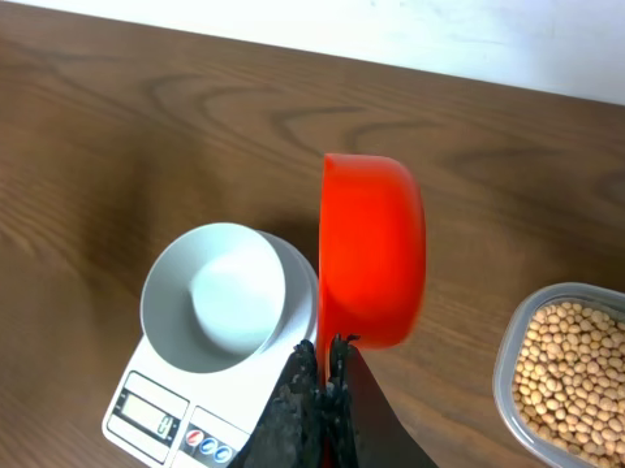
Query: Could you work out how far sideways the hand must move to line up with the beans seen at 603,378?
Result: 7.5 in to the right
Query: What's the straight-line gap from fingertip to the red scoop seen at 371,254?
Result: 1.3 in
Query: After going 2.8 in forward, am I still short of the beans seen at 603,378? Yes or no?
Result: Yes
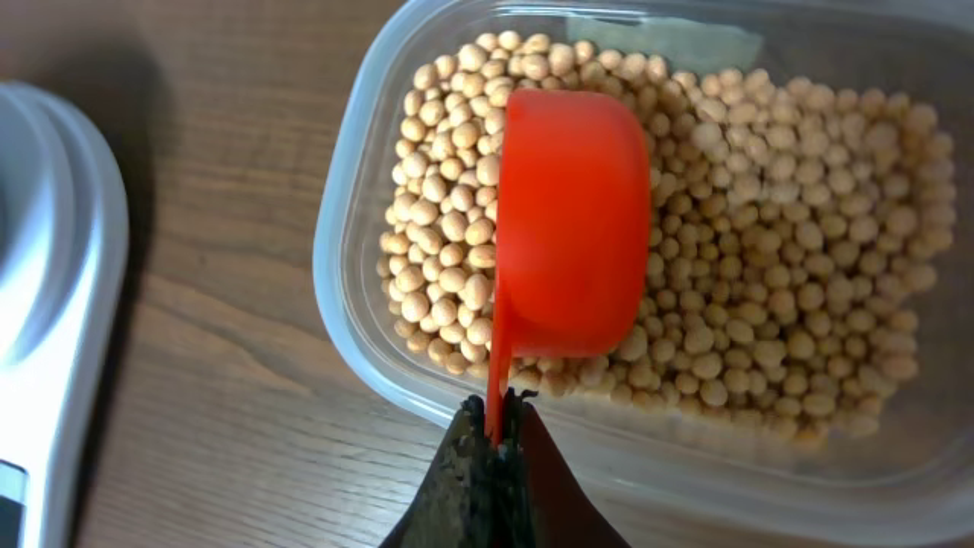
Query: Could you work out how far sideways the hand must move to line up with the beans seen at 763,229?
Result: 2.8 in to the right
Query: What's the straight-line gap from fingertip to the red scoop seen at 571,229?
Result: 1.8 in
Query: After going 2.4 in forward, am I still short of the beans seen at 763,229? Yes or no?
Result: No
